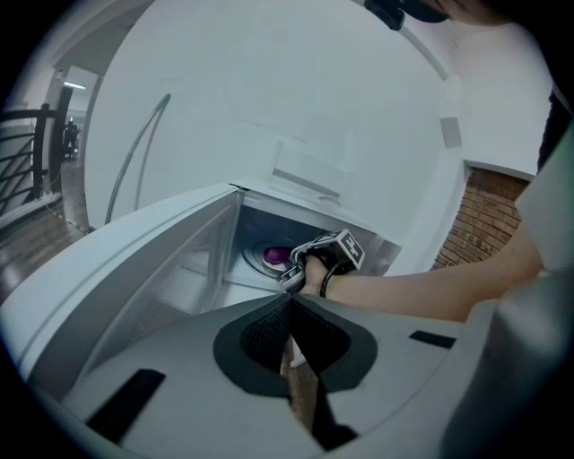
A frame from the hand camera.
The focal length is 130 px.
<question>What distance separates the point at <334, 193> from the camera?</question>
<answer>~555 millimeters</answer>
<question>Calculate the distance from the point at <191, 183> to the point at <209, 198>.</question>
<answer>~519 millimeters</answer>
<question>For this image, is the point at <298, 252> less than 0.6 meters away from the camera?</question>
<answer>yes</answer>
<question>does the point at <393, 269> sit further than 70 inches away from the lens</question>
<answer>no</answer>
